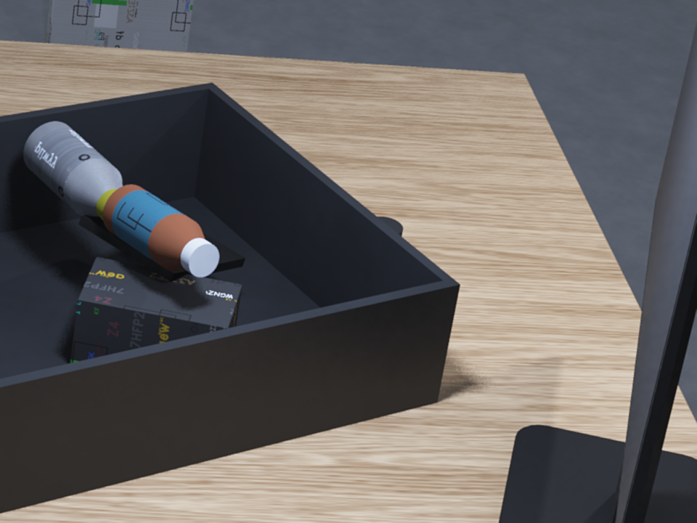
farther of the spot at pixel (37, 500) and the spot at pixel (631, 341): The spot at pixel (631, 341)
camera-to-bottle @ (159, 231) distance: 2.2 m
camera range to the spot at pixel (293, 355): 2.2 m
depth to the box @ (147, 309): 2.2 m
